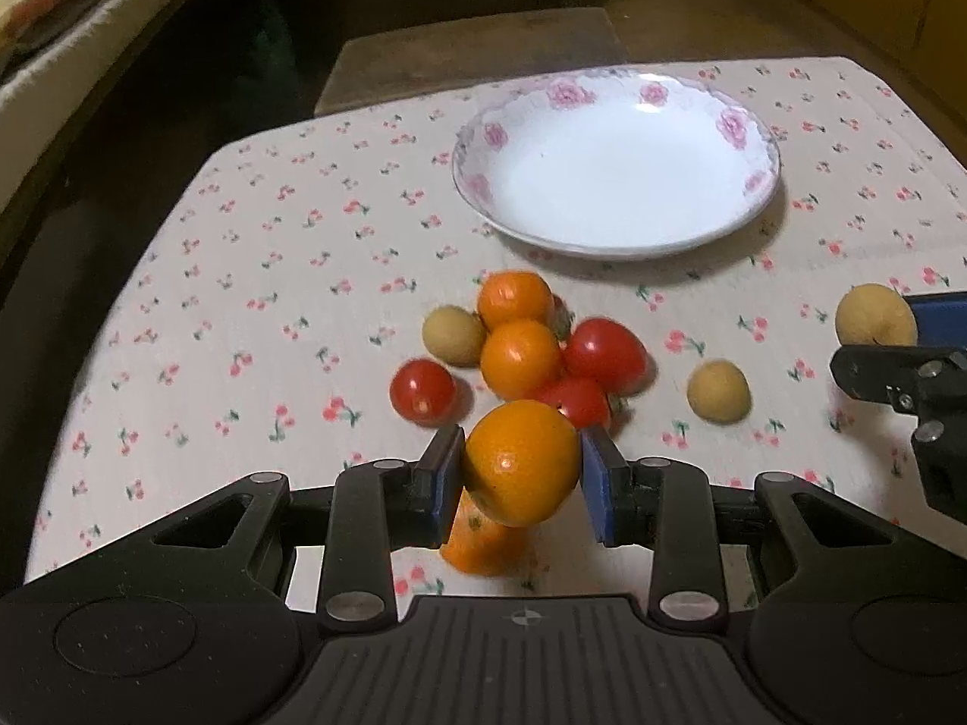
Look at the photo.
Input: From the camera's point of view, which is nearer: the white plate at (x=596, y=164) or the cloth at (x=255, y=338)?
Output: The cloth
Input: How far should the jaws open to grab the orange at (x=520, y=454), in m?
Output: 0.032 m
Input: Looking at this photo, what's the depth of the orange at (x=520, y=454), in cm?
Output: 13.7 cm
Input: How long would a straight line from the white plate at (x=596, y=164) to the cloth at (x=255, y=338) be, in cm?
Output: 22.5 cm
